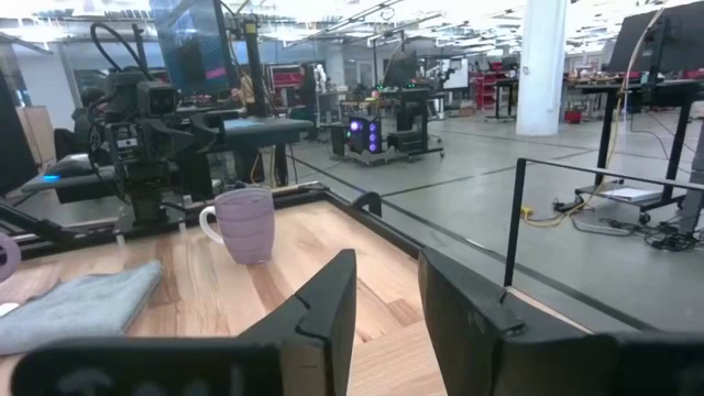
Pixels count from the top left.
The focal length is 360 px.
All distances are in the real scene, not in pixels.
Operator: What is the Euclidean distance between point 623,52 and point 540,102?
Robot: It's about 2.49 meters.
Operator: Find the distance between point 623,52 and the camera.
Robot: The camera is 2.67 meters from point 623,52.
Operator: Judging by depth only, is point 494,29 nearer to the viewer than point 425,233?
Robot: no
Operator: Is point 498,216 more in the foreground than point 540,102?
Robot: yes
